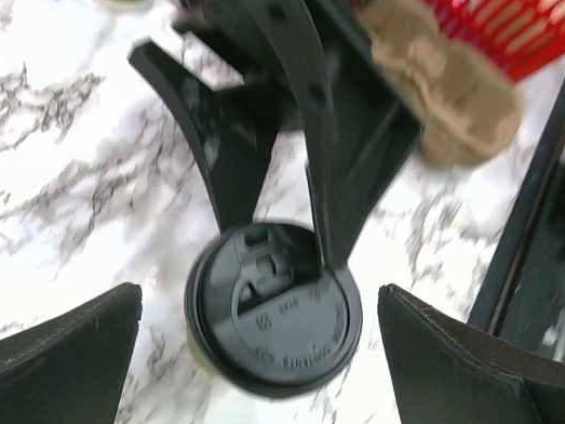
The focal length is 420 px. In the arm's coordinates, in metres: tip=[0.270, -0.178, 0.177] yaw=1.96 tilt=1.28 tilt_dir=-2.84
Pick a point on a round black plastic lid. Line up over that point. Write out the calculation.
Round black plastic lid: at (274, 318)
Where the gripper would land: (231, 321)
Gap right in the picture: about 0.020 m
Gap up in the picture: about 0.002 m
Picture right, in the arm's axes = (cos(yaw), sin(yaw)) = (cos(1.96), sin(1.96)) = (-0.379, 0.925)
Picture up, in the arm's axes = (-sin(yaw), cos(yaw)) = (-0.925, -0.379)
Move = gap right * picture right + gap up * picture up = 0.020 * (-0.379, 0.925) + 0.002 * (-0.925, -0.379) = (-0.009, 0.018) m
Goal = tip + move = (0.270, -0.178) + (-0.009, 0.018) = (0.261, -0.160) m
Length of the move = sqrt((-0.009)^2 + 0.018^2) = 0.02012 m
Lined up before the move (within 0.02 m)? 0.02012 >= 0.02, so no
